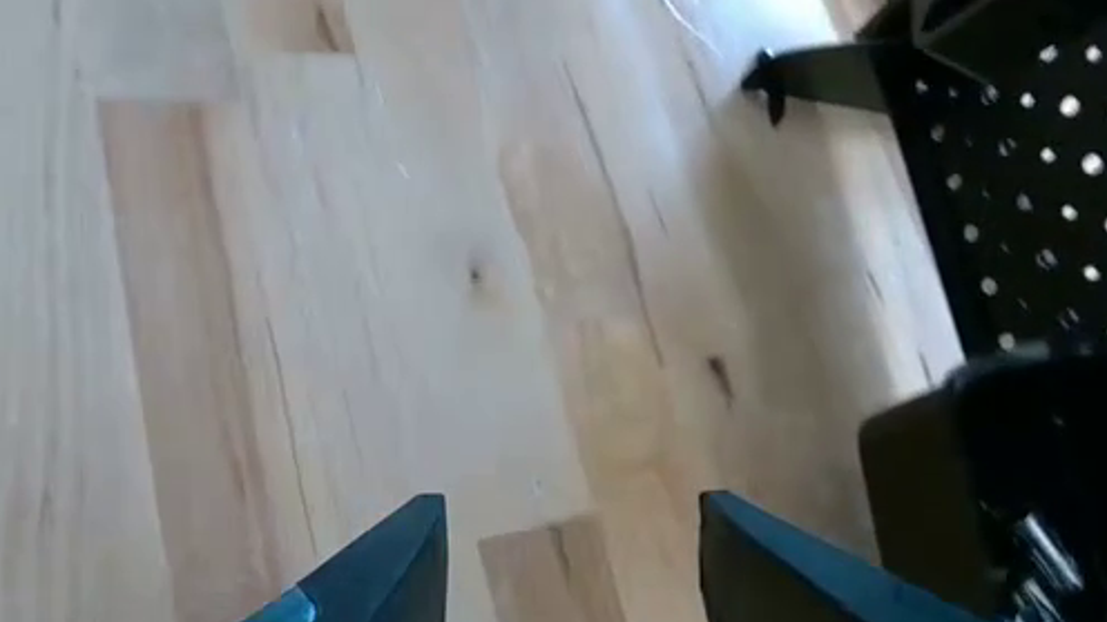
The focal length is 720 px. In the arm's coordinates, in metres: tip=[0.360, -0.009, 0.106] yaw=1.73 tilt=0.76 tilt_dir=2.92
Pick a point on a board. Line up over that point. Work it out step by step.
Board: at (1090, 161)
Where the gripper would land: (409, 584)
Offset right in the image ≈ 0.233 m
Offset up in the image ≈ 0.156 m
Image right, in the arm's axes = (cos(yaw), sin(yaw)) = (cos(1.73), sin(1.73)) = (-0.159, 0.987)
Image up, in the arm's axes = (-sin(yaw), cos(yaw)) = (-0.987, -0.159)
Move = offset right · image right + offset up · image up = 0.233 · (-0.159, 0.987) + 0.156 · (-0.987, -0.159) = (-0.191, 0.205) m
New position = tip + move = (0.360, -0.009) + (-0.191, 0.205) = (0.169, 0.196) m
Length of the move = √((-0.191)² + 0.205²) = 0.280 m
Already lined up (within 0.02 m)? 0.280 ≥ 0.02, so no
